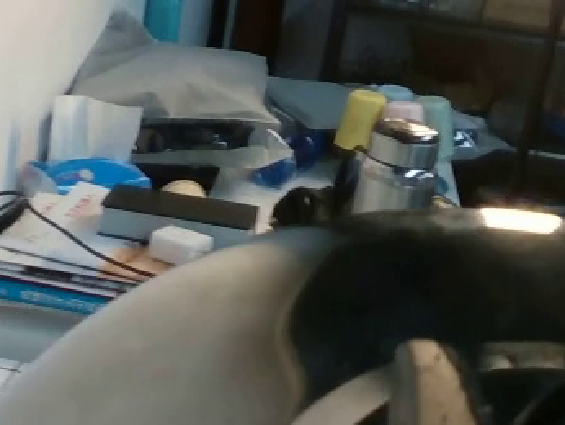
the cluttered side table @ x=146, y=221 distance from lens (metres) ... 1.32
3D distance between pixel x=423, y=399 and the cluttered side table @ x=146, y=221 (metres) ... 1.24
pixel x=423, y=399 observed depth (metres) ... 0.10
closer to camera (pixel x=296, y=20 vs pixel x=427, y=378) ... pixel x=427, y=378
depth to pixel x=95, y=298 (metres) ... 1.16
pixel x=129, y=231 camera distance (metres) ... 1.33
